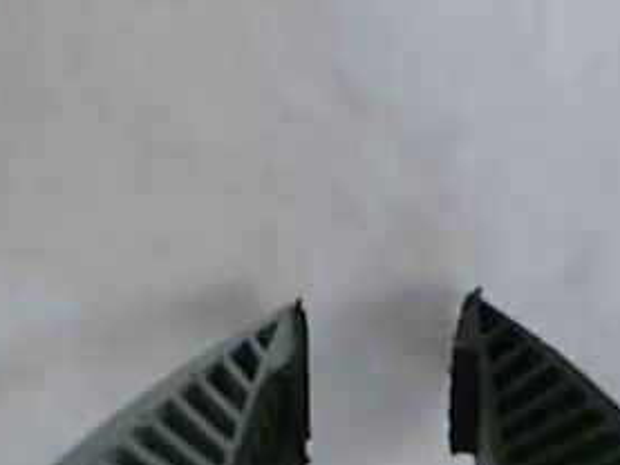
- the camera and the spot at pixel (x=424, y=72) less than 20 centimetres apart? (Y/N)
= Y
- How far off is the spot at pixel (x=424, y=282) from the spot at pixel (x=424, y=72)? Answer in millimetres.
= 27
